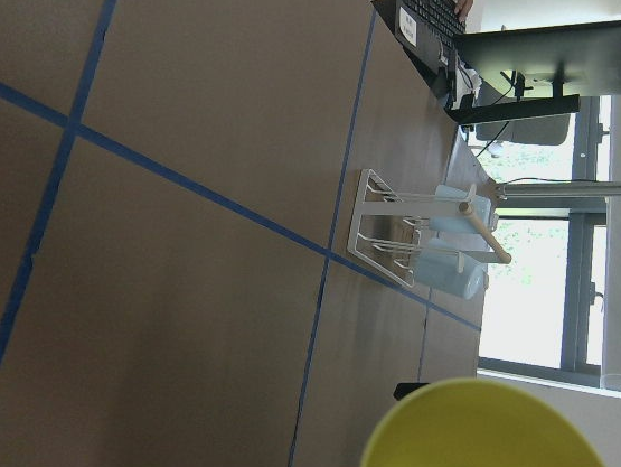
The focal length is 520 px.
[request] Guess how far point (438,304) is from the lens. (Unit: cm) Leave out the unit.
[reply] 108.5
[request] What's the as-the-crow-flies distance from point (16,423) to point (162,160) in cm? Leave out the unit.
[reply] 23.8
[request] How far does the camera sit from point (470,211) in cm? Leave out the unit.
[reply] 67.4
[request] Is it point (188,71) or point (16,423) that's closer to the camera?
[reply] point (16,423)
[request] Along the viewing direction, how far away is point (103,19) in cm? Leave out the unit.
[reply] 42.0
